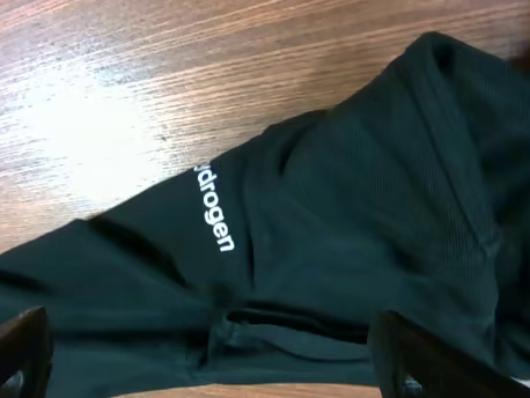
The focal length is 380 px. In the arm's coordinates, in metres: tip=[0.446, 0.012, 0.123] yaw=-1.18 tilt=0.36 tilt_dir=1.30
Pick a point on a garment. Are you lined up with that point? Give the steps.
Garment: pixel (400, 203)
Where the gripper would land: (285, 203)
Gap right in the image ~ 0.057 m
Gap up in the image ~ 0.012 m
Image right, in the arm's axes = (cos(yaw), sin(yaw)) = (cos(-1.18), sin(-1.18)) = (0.381, -0.925)
Image up, in the arm's axes = (-sin(yaw), cos(yaw)) = (0.925, 0.381)
Move = gap right * image right + gap up * image up = 0.057 * (0.381, -0.925) + 0.012 * (0.925, 0.381) = (0.033, -0.048) m
Goal = tip + move = (0.446, 0.012) + (0.033, -0.048) = (0.479, -0.036) m
Length of the move = sqrt(0.033**2 + (-0.048)**2) = 0.058 m
Lined up (within 0.02 m)? 0.058 >= 0.02, so no
